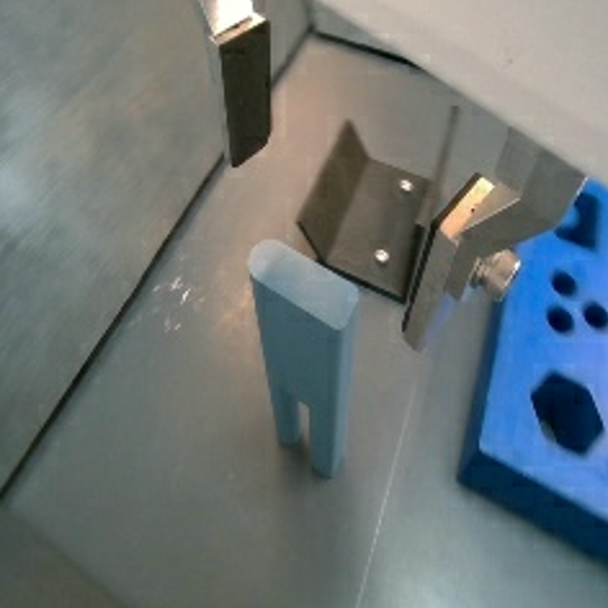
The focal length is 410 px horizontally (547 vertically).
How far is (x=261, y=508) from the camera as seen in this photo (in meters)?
0.283

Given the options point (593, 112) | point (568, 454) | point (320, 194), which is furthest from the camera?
point (320, 194)

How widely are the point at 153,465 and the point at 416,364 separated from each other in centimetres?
21.3

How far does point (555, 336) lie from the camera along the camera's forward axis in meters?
0.280

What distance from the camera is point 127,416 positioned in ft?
1.037

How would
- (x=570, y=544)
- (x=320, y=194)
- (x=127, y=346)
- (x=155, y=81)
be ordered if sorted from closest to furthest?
(x=570, y=544)
(x=127, y=346)
(x=320, y=194)
(x=155, y=81)

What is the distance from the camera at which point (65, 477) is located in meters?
0.295

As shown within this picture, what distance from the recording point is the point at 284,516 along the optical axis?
28.1 cm

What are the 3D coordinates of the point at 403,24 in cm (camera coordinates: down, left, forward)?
(-3.9, -1.9, 7.6)

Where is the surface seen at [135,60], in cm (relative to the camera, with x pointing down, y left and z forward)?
(-17.8, 16.4, 38.7)

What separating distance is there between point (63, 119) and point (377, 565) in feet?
1.191

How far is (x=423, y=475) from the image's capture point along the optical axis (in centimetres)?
29.1

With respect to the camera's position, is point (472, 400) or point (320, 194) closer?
point (472, 400)

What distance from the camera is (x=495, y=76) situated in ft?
0.223

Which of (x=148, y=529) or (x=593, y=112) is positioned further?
(x=148, y=529)

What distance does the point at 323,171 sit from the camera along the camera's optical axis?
0.379 metres

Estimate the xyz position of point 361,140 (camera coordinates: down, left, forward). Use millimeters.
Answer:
(-138, -65, 454)

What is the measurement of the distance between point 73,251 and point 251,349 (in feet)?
0.526

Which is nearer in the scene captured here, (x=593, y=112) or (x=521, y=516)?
(x=593, y=112)

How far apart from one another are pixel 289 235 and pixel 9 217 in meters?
0.232

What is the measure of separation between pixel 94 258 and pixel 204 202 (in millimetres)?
120

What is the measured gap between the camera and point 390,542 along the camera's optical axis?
0.891ft

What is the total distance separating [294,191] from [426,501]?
0.835 ft
